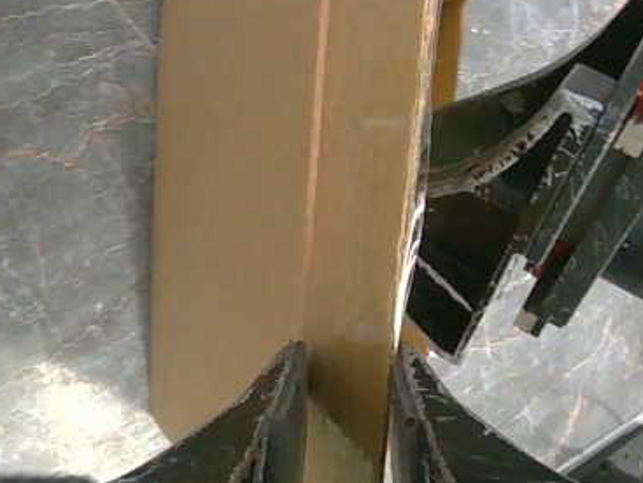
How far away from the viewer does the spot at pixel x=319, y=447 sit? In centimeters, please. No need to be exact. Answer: About 15 centimeters.
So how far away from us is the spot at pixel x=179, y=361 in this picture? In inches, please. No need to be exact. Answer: It's roughly 10 inches from the lens.
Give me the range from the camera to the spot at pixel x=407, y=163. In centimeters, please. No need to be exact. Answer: Somewhere near 12 centimeters.
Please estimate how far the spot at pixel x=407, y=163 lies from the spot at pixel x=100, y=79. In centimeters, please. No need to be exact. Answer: ~18 centimeters
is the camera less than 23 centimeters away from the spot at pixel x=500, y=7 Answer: no
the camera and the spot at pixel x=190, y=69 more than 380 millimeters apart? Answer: no
